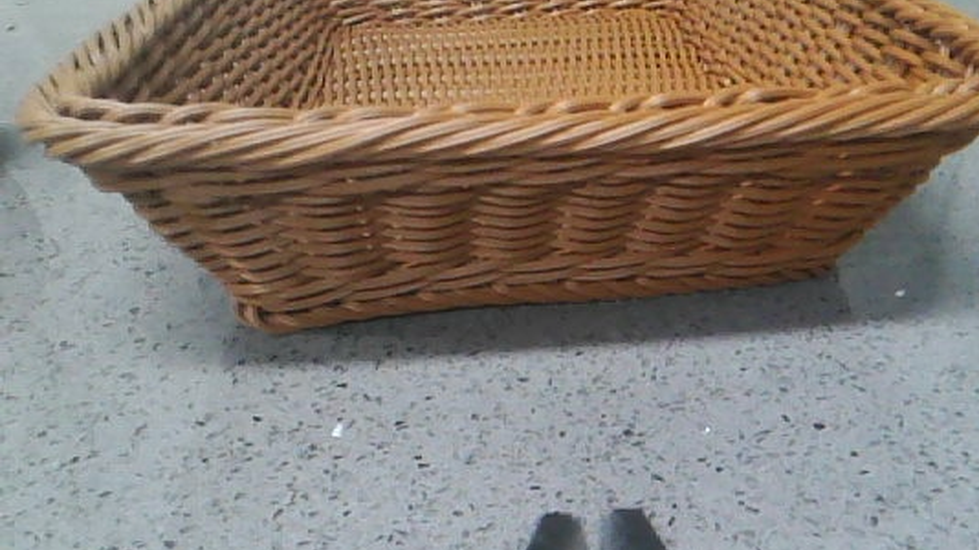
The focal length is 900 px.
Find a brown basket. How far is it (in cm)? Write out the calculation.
Position in the image: (534, 134)
Edges: (44, 145), (967, 145)
Size in the image = 967 - 44 = 923 px
Real size ≈ 20.7 cm
Distance = focal length · real size / size in the image = 900 · 20.7 / 923 = 20.2 cm
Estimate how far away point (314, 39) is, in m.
0.419
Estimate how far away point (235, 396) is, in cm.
22.5
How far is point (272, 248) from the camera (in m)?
0.222
